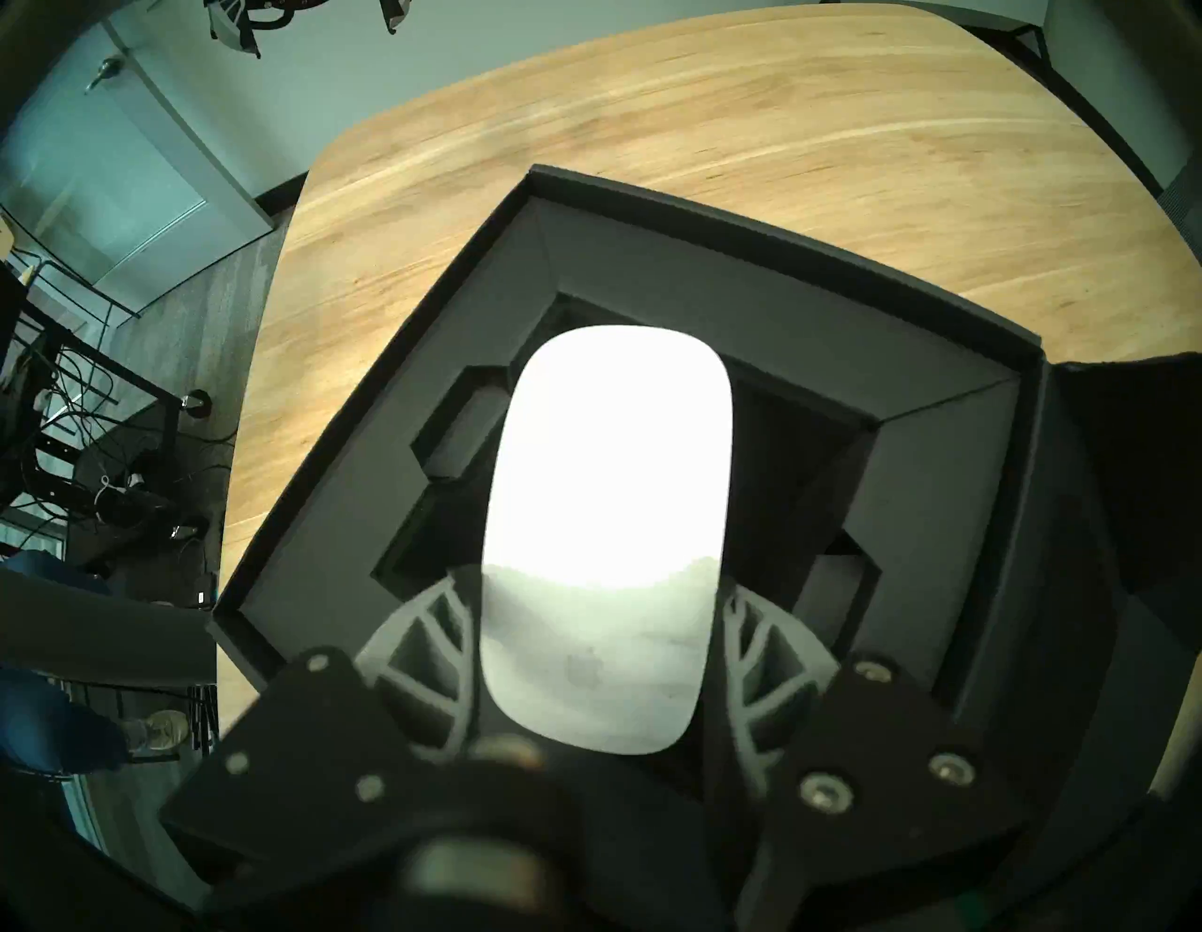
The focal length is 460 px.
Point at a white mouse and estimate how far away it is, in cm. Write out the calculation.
Pixel: (606, 496)
Opposite edges: (579, 746), (630, 325)
Size in pixels = sqrt((630 - 579)^2 + (746 - 325)^2) = 424 px
Actual size ≈ 10.8 cm
Distance = focal length * actual size / size in pixels = 460 * 10.8 / 424 = 11.7 cm
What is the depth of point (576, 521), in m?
0.108
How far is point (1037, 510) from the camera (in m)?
0.115
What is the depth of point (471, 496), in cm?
17.1
